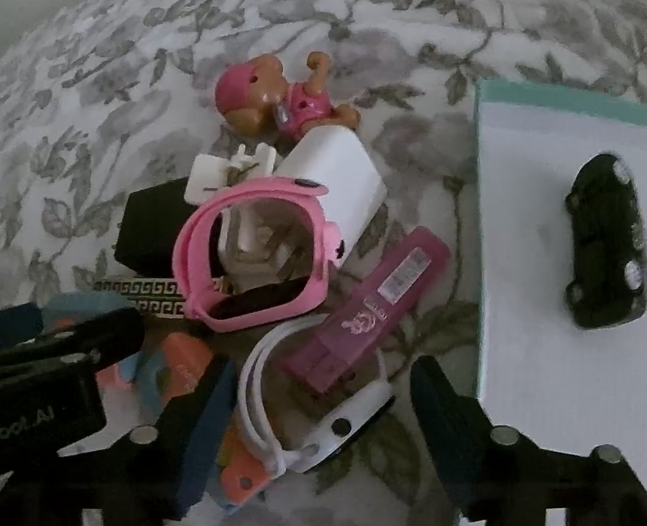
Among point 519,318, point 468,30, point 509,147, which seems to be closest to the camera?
point 519,318

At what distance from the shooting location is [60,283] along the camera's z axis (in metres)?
0.195

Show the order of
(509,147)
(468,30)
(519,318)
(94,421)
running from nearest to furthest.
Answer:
(94,421) → (519,318) → (509,147) → (468,30)

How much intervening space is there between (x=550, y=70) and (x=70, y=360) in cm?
26.6

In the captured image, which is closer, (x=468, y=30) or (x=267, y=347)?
(x=267, y=347)

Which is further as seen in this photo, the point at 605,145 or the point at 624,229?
the point at 605,145

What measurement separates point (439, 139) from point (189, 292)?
0.449 ft

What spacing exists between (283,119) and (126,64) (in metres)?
0.207

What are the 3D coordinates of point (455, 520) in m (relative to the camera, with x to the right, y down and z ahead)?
(0.049, 0.095, 0.110)

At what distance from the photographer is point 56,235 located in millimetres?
211

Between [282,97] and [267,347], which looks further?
[282,97]

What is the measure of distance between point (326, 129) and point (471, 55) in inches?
4.92

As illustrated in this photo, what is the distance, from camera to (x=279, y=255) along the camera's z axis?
0.144 meters

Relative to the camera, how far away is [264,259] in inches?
5.68

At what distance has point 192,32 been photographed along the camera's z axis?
261 millimetres

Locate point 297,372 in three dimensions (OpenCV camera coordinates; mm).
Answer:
(-8, 35, 116)

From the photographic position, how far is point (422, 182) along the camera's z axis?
0.170 meters

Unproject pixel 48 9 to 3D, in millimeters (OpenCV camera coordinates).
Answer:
(-549, -509, 475)

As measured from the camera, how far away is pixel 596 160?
0.418 ft

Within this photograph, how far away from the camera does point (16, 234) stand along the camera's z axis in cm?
22.5

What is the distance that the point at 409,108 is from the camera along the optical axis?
187 mm

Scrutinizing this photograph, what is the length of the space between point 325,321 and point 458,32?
19.5cm

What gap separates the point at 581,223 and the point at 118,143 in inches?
11.04
